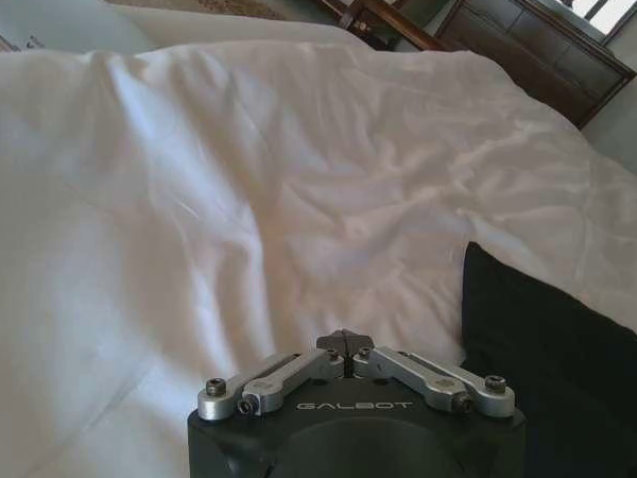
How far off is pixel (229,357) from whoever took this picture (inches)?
8.2 inches
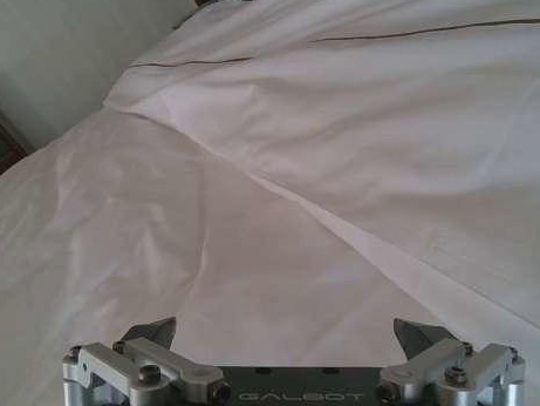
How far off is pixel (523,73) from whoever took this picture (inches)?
11.3 inches
